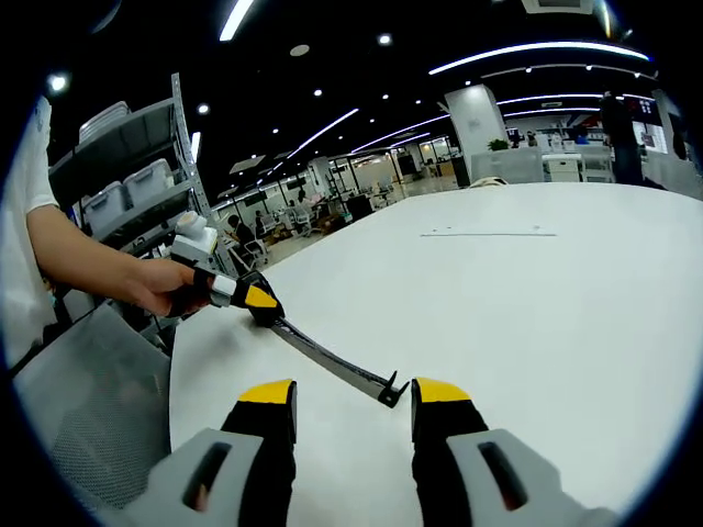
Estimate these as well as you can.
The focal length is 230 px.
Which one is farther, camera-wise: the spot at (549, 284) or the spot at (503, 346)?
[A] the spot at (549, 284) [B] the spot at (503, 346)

A

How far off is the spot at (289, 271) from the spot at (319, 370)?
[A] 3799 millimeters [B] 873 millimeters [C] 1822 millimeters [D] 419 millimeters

D

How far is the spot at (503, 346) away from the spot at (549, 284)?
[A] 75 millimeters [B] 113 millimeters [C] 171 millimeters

B

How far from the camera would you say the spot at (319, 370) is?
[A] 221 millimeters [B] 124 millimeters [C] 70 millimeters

A

